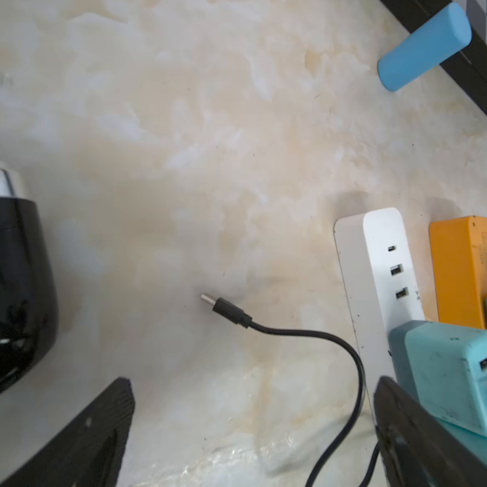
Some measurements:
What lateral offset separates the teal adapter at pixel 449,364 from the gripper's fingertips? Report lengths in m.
0.091m right
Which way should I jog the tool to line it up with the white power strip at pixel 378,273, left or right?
right
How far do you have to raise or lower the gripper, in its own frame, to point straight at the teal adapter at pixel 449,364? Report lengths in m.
0.020m down
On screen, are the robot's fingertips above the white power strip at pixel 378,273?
no
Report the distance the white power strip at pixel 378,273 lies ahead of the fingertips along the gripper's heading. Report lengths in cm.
7.5cm
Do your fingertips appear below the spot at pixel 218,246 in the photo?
yes
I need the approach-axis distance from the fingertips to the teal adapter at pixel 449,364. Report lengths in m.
0.028m
